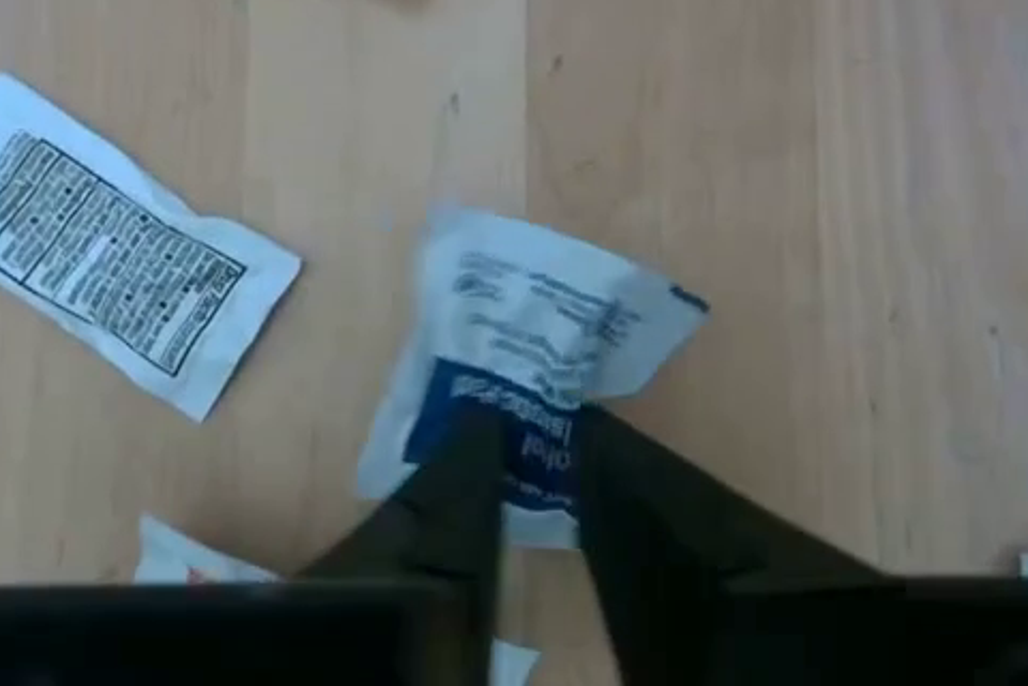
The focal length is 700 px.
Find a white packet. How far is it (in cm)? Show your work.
Pixel: (39, 206)
Edges: (52, 318), (144, 171)
Size in the image = sqrt((144 - 52)**2 + (318 - 171)**2) = 173 px
Real size ~ 2.3 cm
Depth = focal length * real size / size in the image = 700 * 2.3 / 173 = 9.3 cm
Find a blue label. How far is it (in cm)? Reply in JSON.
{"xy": [538, 427], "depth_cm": 9.0}
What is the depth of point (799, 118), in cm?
9.6
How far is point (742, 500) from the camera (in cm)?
7.2
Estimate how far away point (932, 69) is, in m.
0.096
